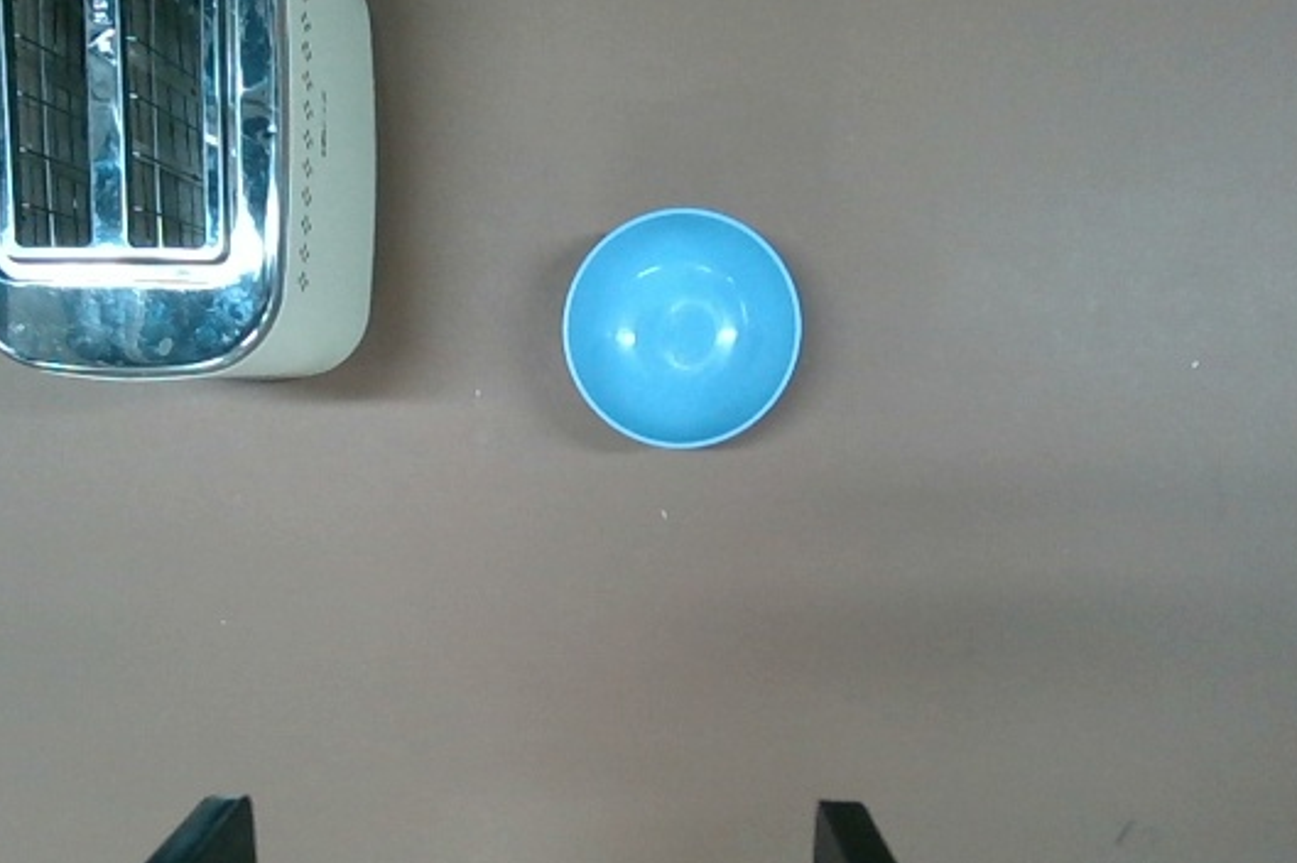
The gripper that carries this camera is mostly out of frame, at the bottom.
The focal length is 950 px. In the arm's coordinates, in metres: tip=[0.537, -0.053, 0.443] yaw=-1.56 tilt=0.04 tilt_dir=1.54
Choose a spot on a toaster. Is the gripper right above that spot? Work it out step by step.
Toaster: pixel (158, 64)
Going straight down, the gripper lands at: (603, 534)
Offset right in the picture ≈ -0.199 m
Offset up in the picture ≈ 0.243 m
Picture right, in the arm's axes = (cos(yaw), sin(yaw)) = (cos(-1.56), sin(-1.56)) = (0.011, -1.000)
Picture up, in the arm's axes = (-sin(yaw), cos(yaw)) = (1.000, 0.011)
Move = offset right × picture right + offset up × picture up = -0.199 × (0.011, -1.000) + 0.243 × (1.000, 0.011) = (0.241, 0.202) m
New position = tip + move = (0.537, -0.053) + (0.241, 0.202) = (0.778, 0.149) m
Distance to move = √(0.241² + 0.202²) = 0.314 m
Lined up (within 0.02 m)? 0.314 ≥ 0.02, so no
